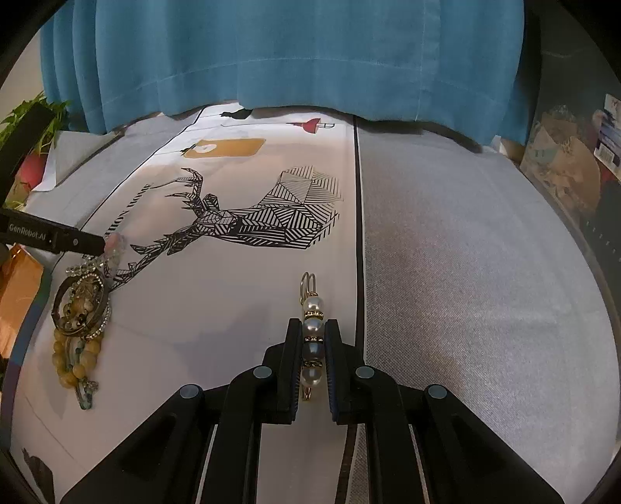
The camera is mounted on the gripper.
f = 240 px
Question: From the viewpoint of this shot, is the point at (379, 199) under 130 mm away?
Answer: no

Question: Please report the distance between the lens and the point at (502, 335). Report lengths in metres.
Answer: approximately 0.122 m

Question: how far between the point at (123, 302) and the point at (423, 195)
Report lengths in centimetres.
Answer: approximately 28.4 cm

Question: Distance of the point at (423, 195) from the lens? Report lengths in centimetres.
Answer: approximately 22.0 cm

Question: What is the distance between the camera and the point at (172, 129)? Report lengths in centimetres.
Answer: approximately 36.6 cm

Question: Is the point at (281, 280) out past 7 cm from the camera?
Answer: yes

